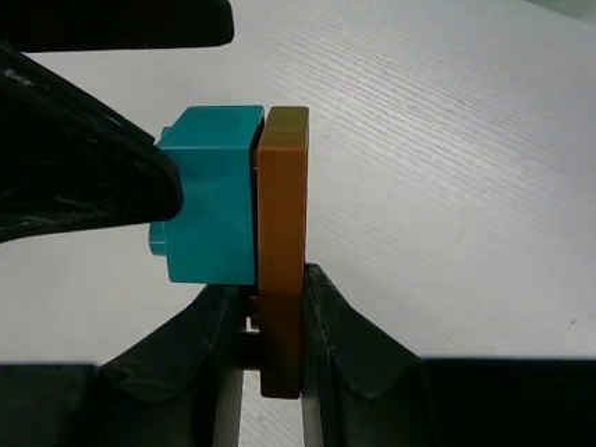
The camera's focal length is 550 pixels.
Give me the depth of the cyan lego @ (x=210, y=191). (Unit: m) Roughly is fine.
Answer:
0.11 m
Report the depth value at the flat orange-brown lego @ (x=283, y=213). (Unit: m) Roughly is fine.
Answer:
0.11 m
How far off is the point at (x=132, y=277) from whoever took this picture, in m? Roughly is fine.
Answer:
0.38 m
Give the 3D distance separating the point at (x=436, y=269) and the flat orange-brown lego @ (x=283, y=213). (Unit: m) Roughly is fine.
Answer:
0.22 m
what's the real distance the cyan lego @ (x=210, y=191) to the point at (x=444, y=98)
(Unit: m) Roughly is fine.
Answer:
0.25 m
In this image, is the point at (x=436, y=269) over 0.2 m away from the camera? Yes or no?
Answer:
Yes
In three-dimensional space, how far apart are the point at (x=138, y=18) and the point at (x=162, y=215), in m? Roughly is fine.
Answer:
0.08 m
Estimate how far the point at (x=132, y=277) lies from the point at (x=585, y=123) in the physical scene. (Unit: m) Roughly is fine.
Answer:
0.30 m
